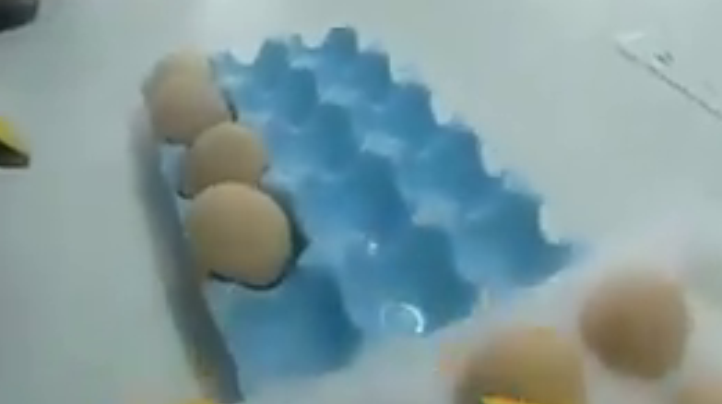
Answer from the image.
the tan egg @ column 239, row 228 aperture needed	4.2 cm
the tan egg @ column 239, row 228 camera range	21.7 cm
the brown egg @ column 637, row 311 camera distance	17.9 cm
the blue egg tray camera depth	23.6 cm
